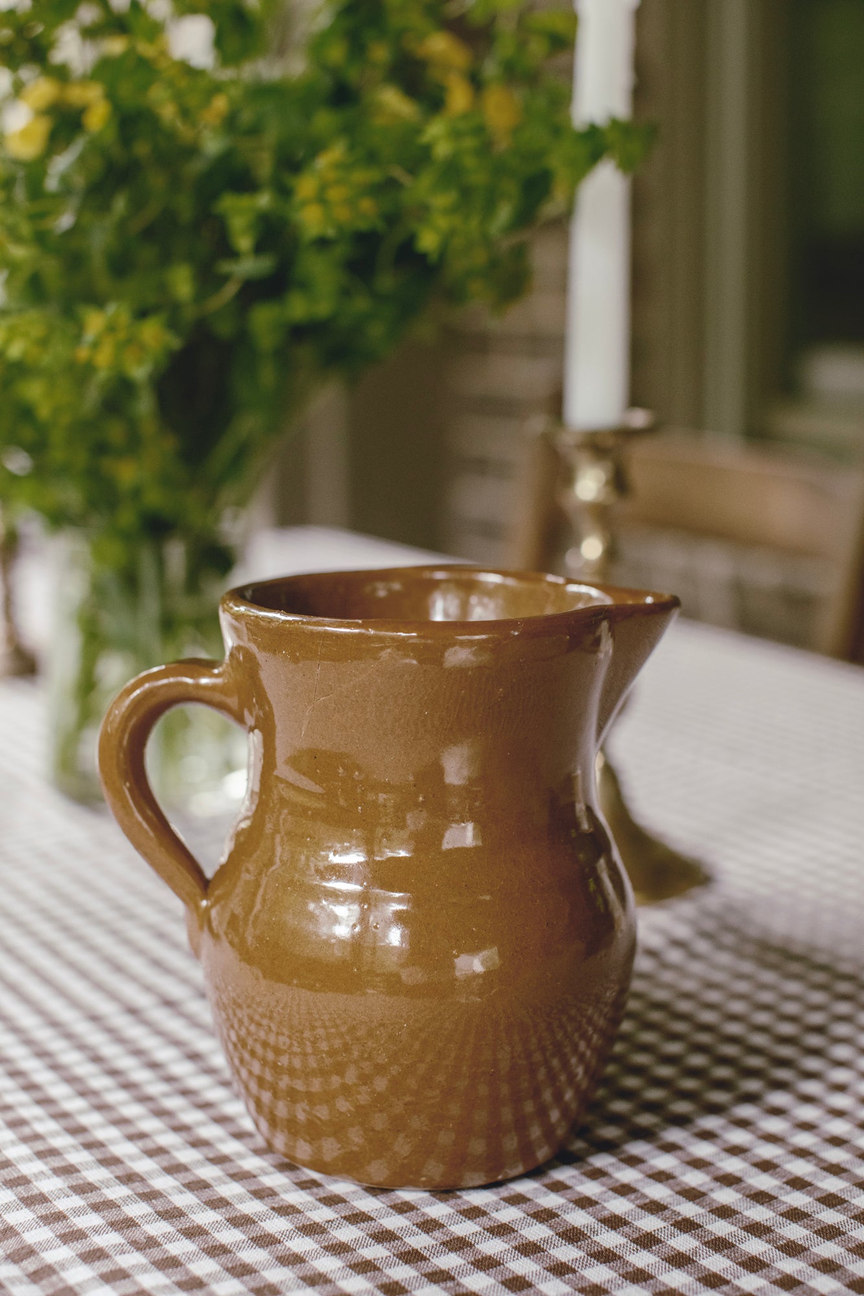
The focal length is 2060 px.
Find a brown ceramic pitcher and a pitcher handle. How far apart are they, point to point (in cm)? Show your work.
Brown ceramic pitcher: at (406, 862), depth ~ 57.8 cm
Pitcher handle: at (133, 768), depth ~ 62.2 cm
Gap across the image ~ 8.6 cm
Depth gap = 62.2 - 57.8 = 4.4 cm
Straight-line distance = sqrt(gap across the image**2 + depth gap**2) = sqrt(8.6**2 + 4.4**2) = 9.7 cm
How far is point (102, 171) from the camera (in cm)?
77.6
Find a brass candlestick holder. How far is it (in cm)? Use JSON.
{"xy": [594, 561], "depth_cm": 84.7}
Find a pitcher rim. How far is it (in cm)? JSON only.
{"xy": [449, 628], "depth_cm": 56.1}
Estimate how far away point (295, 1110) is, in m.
0.59
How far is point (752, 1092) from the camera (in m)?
0.66
